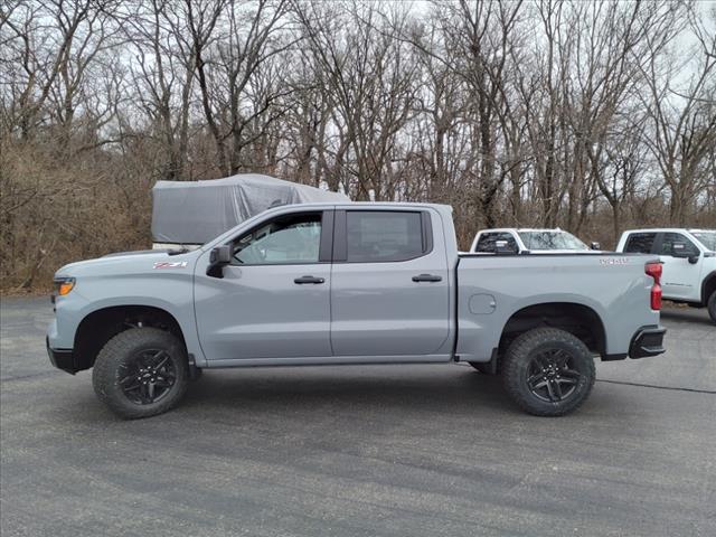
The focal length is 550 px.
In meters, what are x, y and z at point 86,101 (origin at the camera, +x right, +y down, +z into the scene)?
(-10.48, -6.46, 21.27)

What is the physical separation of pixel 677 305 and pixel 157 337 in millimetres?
12770

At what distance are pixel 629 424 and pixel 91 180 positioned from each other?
1465cm

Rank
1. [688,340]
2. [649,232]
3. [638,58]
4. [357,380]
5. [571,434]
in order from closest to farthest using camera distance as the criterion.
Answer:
[571,434] → [357,380] → [688,340] → [649,232] → [638,58]

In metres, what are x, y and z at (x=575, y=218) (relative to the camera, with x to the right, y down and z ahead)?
(8.41, -1.92, 21.28)

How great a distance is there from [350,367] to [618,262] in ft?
10.9

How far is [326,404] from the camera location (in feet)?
17.5

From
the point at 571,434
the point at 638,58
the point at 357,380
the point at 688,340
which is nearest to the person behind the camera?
the point at 571,434

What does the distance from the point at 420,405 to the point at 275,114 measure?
20583mm

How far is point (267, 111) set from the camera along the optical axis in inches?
945

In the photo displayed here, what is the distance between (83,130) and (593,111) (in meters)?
17.2

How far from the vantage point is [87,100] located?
70.4 ft

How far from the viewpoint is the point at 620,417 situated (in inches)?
195

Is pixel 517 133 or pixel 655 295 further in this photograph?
pixel 517 133

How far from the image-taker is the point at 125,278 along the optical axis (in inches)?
187

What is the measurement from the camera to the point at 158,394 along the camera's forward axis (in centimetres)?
492

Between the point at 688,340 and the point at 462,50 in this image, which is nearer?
the point at 688,340

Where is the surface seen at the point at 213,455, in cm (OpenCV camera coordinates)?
(-108, 139, 410)

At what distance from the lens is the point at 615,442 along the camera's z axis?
4.34 metres

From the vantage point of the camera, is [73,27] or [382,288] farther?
[73,27]

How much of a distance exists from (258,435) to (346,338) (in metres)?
1.08

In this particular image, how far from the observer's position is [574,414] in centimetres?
502

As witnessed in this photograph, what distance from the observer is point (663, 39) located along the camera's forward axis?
19500 mm
